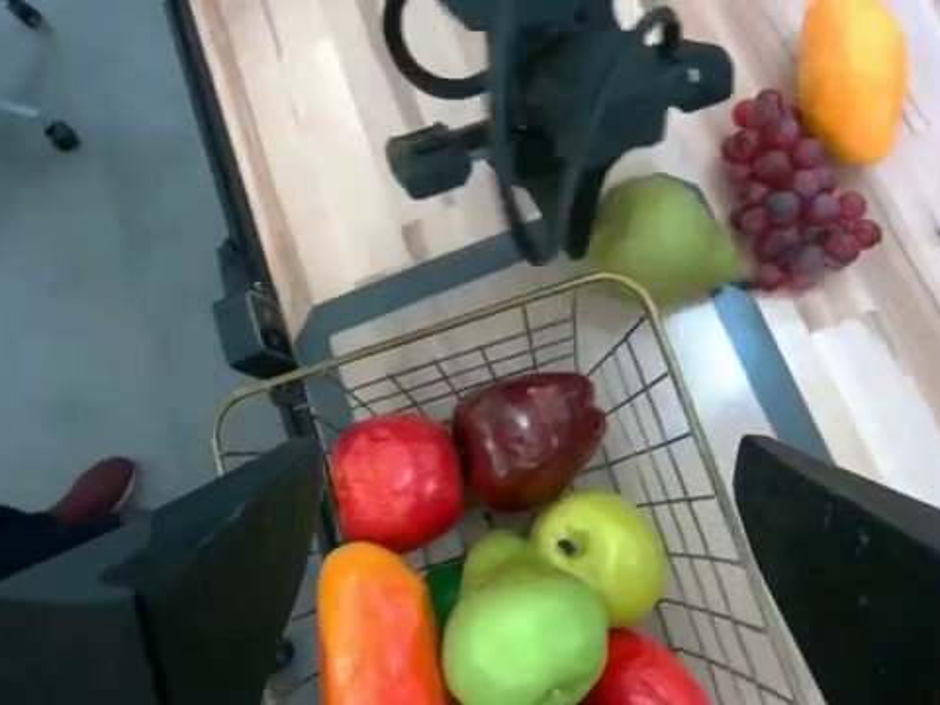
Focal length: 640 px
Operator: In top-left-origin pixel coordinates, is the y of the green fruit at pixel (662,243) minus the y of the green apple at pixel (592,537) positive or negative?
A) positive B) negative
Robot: B
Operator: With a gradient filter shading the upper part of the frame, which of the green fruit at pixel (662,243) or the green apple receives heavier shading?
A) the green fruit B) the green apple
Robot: A
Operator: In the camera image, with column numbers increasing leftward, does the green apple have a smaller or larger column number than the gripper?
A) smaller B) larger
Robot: A
